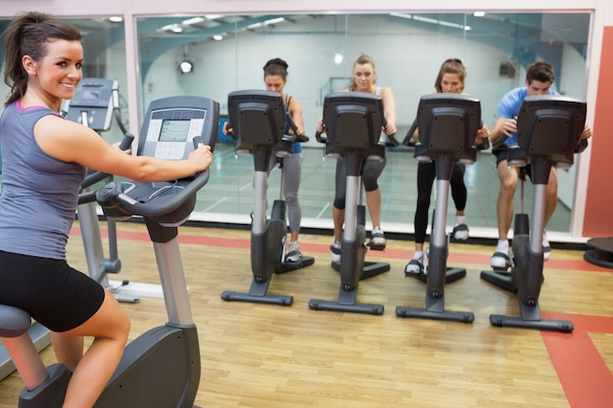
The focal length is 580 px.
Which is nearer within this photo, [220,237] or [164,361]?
[164,361]

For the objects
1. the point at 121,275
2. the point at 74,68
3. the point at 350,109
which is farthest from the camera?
the point at 121,275

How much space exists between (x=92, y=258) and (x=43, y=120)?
7.67ft

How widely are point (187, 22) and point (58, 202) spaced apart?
4.54 metres

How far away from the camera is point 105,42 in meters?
6.17

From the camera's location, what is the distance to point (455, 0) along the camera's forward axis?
515cm

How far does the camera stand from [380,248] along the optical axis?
425 cm

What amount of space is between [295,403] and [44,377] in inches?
47.1

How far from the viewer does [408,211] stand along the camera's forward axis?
604 cm

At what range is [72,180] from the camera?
1.75 metres

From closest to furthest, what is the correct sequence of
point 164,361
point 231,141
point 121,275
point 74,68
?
1. point 74,68
2. point 164,361
3. point 121,275
4. point 231,141

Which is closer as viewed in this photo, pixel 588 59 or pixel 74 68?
pixel 74 68

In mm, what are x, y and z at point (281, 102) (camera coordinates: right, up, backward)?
(-157, 640, -3643)

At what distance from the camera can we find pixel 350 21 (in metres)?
5.51

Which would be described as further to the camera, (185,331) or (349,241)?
(349,241)

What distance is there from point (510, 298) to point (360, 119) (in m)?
1.73

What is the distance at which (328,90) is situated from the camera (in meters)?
5.78

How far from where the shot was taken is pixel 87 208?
12.3 ft

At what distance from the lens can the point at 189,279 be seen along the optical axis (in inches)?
175

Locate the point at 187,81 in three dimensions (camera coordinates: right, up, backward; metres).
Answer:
(-1.25, 1.28, -6.08)

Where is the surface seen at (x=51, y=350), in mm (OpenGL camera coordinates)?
(-1426, -821, -3242)

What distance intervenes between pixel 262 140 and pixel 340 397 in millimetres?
1726

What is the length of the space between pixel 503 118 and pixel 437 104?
92 centimetres
